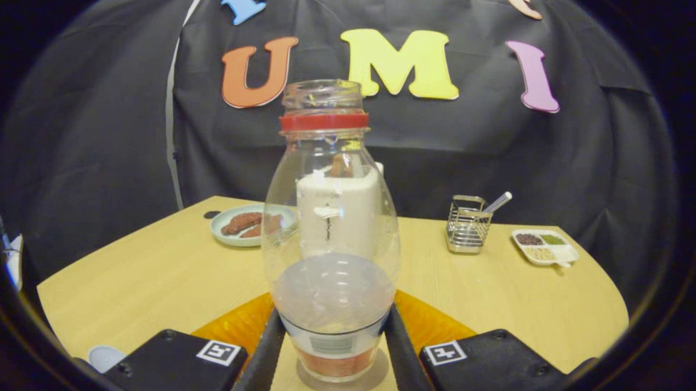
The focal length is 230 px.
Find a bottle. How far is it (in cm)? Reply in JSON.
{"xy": [332, 249], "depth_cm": 8.6}
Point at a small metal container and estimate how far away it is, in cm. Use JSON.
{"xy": [468, 219], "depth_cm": 38.0}
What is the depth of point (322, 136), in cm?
8.4
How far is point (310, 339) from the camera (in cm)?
9.9
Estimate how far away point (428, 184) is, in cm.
58.5
